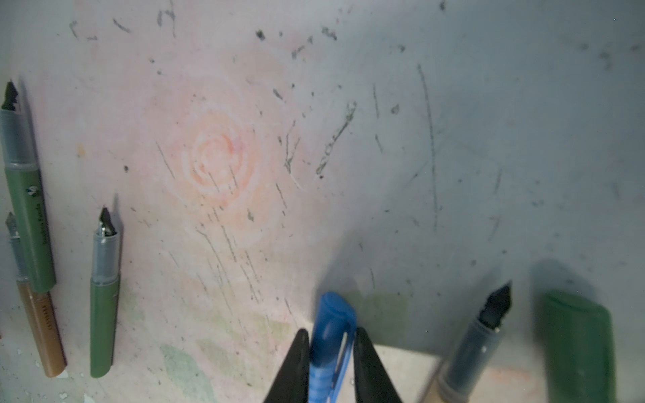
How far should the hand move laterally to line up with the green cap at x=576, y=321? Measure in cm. 7.3 centimetres right to line up with the green cap at x=576, y=321.
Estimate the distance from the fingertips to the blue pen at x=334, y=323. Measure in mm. About 10 millimetres straight-line.
